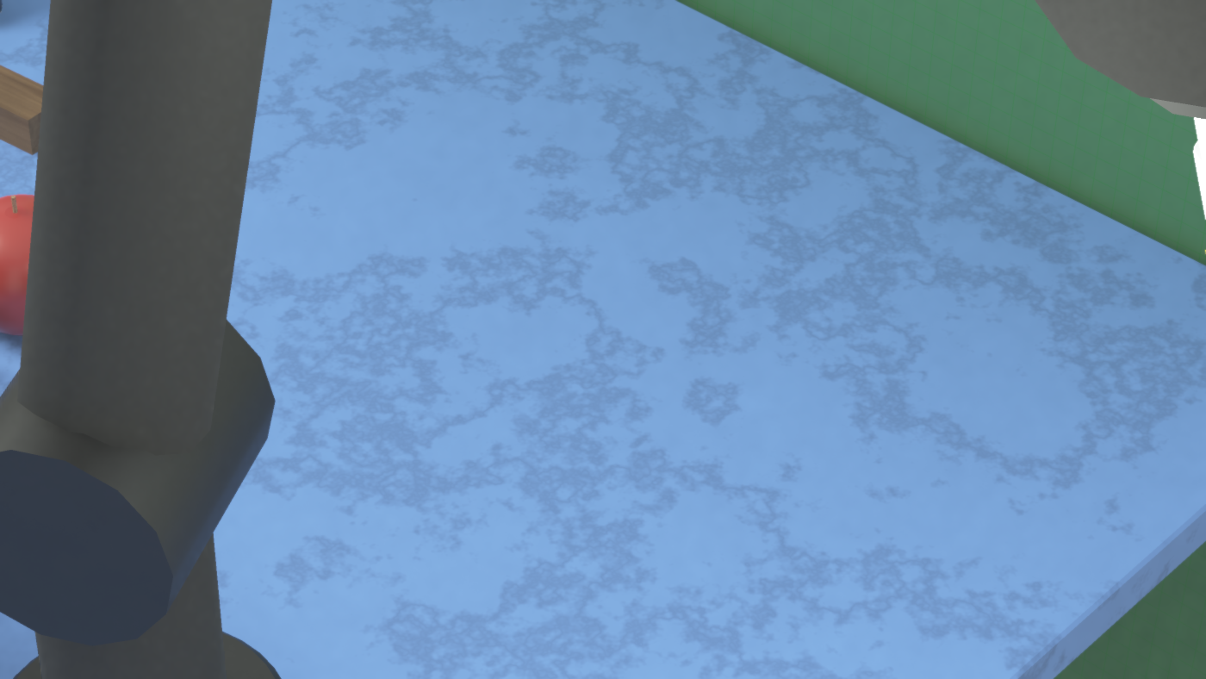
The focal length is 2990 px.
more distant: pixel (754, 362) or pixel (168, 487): Pixel (754, 362).
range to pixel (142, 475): 1.21 m.
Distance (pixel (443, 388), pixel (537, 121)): 0.25 m.
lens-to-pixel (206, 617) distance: 1.31 m.
